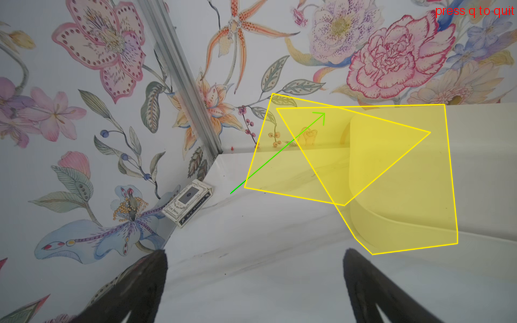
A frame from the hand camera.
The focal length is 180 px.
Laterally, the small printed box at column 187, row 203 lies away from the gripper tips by 14 cm to the left.
